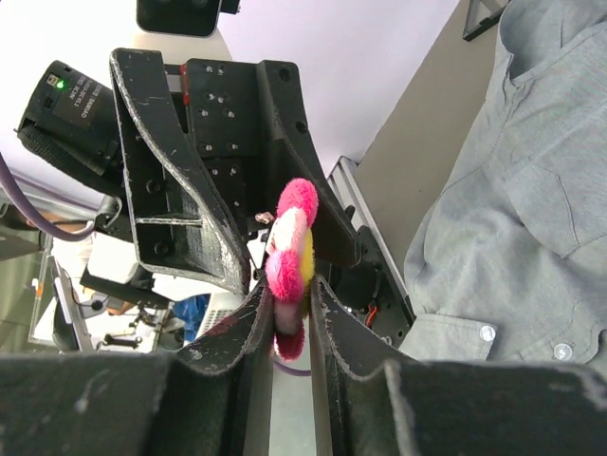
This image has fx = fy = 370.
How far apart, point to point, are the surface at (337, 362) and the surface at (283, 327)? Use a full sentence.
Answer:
As the crow flies, the surface at (337, 362) to the surface at (283, 327) is 0.059 meters.
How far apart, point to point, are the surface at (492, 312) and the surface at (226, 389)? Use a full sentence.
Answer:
As the crow flies, the surface at (492, 312) to the surface at (226, 389) is 0.307 meters.
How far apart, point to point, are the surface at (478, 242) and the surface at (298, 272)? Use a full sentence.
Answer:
As the crow flies, the surface at (478, 242) to the surface at (298, 272) is 0.254 meters.
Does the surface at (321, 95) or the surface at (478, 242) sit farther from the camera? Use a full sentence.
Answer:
Of the surface at (321, 95) and the surface at (478, 242), the more remote from the camera is the surface at (321, 95).
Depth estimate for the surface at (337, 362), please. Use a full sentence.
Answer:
The surface at (337, 362) sits 0.069 meters from the camera.
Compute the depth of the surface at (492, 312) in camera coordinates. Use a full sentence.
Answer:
Along the camera's viewing axis, the surface at (492, 312) is 0.300 meters out.
